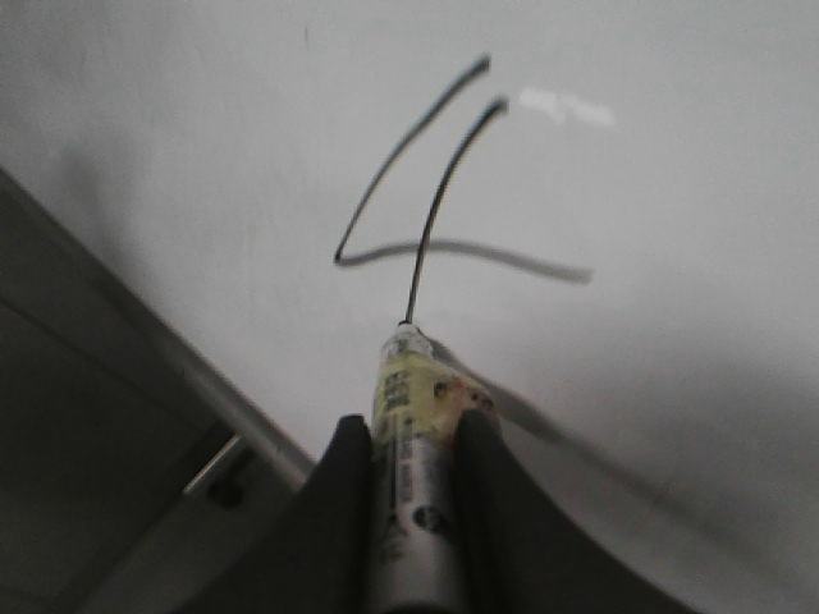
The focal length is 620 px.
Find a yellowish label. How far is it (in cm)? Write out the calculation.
Pixel: (422, 395)
Endpoints: (375, 402), (487, 396)
Span in the image = √((487 - 375)² + (402 - 396)²) = 112 px
Real span ≈ 2.3 cm
Depth = focal length · real span / span in the image = 620 · 2.3 / 112 = 12.7 cm
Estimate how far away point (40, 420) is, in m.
0.992
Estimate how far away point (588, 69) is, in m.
0.142
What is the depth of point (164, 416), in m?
1.191
